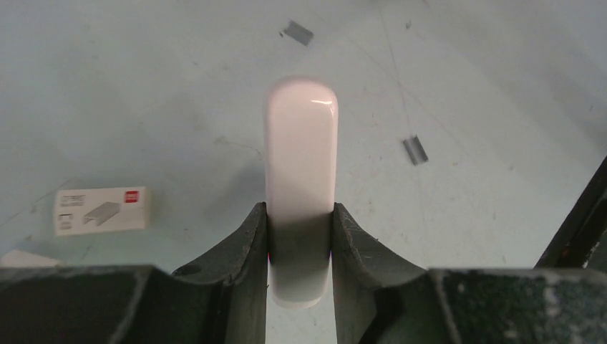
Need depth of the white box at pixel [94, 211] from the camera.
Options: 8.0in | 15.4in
8.0in
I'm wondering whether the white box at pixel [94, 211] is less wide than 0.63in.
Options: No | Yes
No
